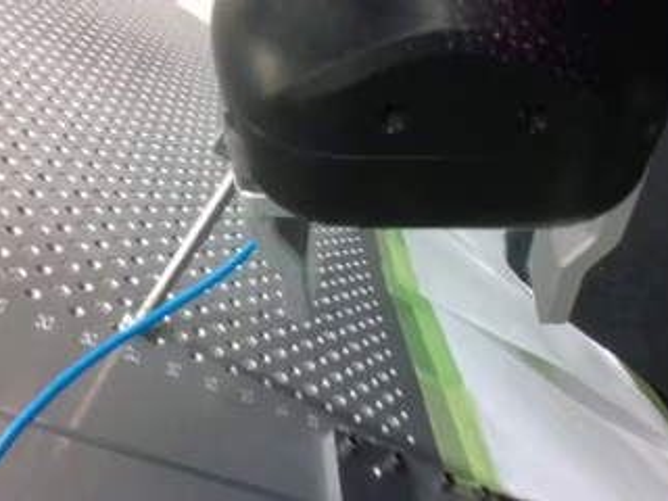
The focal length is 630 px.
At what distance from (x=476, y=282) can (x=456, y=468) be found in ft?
1.232

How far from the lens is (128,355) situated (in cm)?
30.3

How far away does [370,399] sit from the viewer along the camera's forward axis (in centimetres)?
39.0

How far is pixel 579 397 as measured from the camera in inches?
24.61

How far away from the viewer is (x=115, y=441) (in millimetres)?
262

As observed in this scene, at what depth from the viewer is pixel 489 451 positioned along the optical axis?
16.65 inches

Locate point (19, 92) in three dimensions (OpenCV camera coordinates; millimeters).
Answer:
(-206, -103, 438)

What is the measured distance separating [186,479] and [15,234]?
152mm

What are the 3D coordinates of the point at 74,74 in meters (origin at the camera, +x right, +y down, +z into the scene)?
(-0.199, -0.136, 0.512)

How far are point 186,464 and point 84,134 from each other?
262 millimetres

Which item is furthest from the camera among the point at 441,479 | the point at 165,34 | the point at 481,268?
the point at 481,268

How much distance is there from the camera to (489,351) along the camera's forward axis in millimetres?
564

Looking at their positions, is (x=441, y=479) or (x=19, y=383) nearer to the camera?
(x=19, y=383)

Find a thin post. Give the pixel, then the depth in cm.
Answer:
[186, 245], 30.5 cm

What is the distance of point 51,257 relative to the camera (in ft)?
1.071

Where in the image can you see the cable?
(88, 364)

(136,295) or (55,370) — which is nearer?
(55,370)

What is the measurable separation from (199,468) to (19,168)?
207mm

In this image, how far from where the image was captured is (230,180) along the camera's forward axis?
29.2 cm
